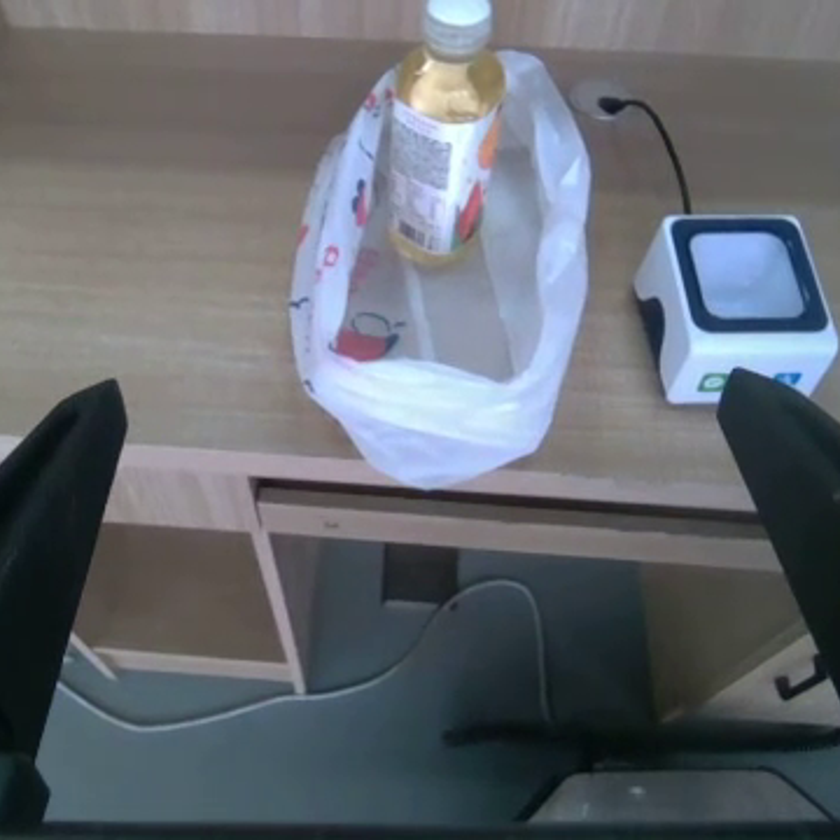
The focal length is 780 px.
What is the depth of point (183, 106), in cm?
69.0
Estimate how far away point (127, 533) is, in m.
1.106
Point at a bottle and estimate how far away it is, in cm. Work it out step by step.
Pixel: (449, 92)
Opposite edges: (392, 124), (496, 138)
Apparent size = √((496 − 392)² + (138 − 124)²) = 105 px
Real size ≈ 6.8 cm
Distance = focal length × real size / apparent size = 780 × 6.8 / 105 = 50.5 cm
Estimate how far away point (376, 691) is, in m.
1.103
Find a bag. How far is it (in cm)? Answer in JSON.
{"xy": [402, 381], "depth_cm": 41.0}
